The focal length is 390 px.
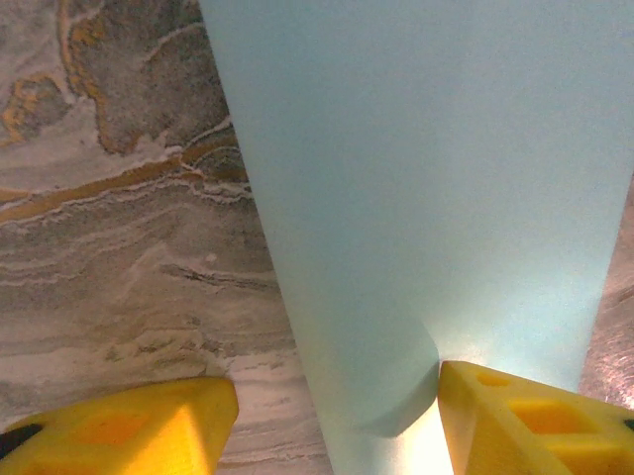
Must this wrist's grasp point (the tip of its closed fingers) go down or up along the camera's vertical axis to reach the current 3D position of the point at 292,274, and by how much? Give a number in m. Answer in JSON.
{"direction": "up", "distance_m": 0.028}

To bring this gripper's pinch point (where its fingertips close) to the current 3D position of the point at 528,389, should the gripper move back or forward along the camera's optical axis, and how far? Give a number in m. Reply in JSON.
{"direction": "back", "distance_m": 0.020}

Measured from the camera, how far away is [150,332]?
7.6 cm

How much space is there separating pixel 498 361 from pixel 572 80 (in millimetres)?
72

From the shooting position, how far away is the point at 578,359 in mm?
126

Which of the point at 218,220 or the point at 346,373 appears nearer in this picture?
the point at 218,220

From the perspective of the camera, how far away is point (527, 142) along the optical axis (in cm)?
7.9

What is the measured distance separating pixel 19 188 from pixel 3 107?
0.039ft

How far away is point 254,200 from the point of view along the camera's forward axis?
0.070 meters

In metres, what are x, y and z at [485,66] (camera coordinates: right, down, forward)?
(0.029, -0.031, 0.069)

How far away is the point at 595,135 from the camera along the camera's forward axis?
0.083 metres

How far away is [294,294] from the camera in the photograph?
0.266 ft

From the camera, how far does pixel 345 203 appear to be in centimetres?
7.3

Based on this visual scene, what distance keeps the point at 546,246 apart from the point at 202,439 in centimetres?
9.1

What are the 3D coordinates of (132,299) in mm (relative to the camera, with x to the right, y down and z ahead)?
(-35, 11, 72)

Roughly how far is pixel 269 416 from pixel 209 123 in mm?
72

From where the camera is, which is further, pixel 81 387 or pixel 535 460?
pixel 81 387

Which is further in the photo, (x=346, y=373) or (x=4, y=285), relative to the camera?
(x=346, y=373)

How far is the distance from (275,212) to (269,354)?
35 mm

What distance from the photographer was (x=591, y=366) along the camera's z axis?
133 millimetres

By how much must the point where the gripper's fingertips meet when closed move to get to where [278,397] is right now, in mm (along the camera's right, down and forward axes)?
(-12, 4, 2)

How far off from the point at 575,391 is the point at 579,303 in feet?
0.148

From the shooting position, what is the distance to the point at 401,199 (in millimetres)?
76

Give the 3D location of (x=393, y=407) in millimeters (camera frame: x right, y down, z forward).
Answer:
(18, 43, 97)

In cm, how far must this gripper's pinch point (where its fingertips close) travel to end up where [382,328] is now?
2.0
